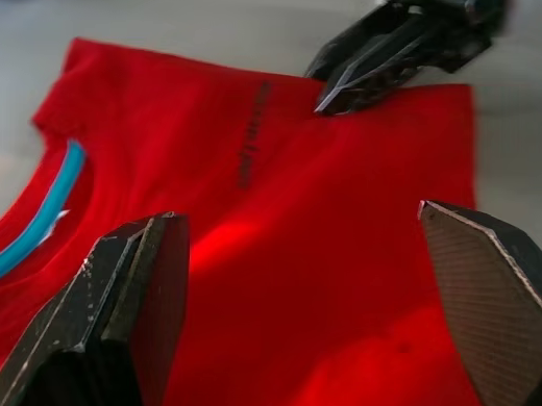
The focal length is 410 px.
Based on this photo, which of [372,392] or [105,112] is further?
[105,112]

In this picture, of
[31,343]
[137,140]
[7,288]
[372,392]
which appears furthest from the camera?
[137,140]

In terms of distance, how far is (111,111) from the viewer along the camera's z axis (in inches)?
10.06

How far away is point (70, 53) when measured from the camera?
0.966 ft

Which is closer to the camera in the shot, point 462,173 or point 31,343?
point 31,343

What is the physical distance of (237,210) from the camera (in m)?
0.201

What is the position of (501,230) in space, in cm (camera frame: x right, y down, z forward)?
(4.2, 0.5, 7.5)

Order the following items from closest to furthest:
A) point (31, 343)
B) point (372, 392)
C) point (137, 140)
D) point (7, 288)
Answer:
point (31, 343), point (372, 392), point (7, 288), point (137, 140)

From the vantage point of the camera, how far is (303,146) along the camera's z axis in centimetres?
22.2

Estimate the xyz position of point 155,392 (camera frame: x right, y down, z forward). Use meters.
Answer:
(-0.019, 0.032, 0.069)

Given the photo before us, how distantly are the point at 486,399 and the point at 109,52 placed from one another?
0.300 metres

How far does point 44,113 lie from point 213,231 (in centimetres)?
15.0

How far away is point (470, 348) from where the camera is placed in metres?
0.080

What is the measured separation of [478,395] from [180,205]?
0.159 m

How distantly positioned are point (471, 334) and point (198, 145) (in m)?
0.178

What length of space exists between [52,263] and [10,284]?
2.0 centimetres

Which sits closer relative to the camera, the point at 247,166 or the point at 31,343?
the point at 31,343

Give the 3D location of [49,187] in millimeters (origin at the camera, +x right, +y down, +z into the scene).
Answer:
(-122, -8, 221)

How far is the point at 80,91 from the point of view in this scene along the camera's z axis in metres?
0.264

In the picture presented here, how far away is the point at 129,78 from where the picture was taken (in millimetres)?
273

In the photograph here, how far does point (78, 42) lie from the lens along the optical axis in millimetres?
303

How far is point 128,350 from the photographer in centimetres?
5.7
